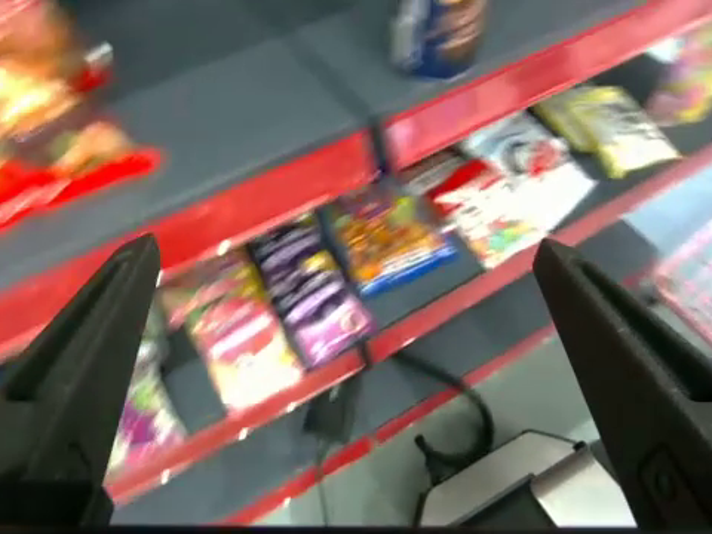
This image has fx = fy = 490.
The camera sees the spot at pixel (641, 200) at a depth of 91.4cm.
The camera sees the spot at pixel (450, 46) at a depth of 36.4cm.
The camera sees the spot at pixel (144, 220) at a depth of 31.6cm.
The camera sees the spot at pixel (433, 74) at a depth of 38.5cm.
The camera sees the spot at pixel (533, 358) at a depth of 123.8cm.
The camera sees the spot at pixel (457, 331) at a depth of 115.9cm.
